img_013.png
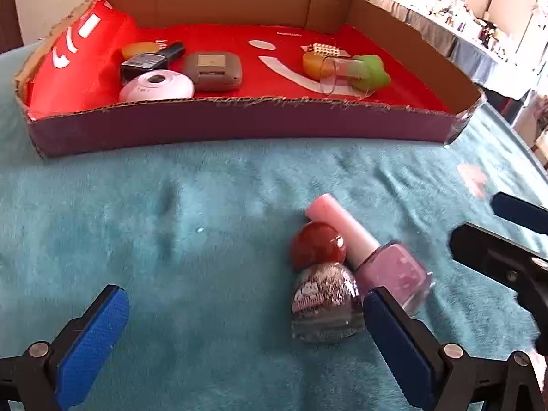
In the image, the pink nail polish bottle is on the right.
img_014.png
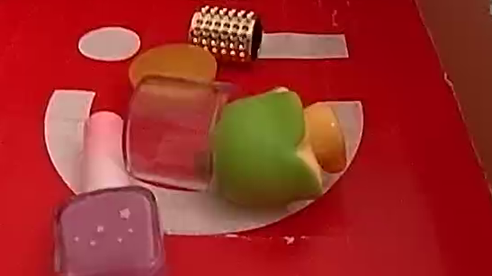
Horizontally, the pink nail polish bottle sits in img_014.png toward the left.
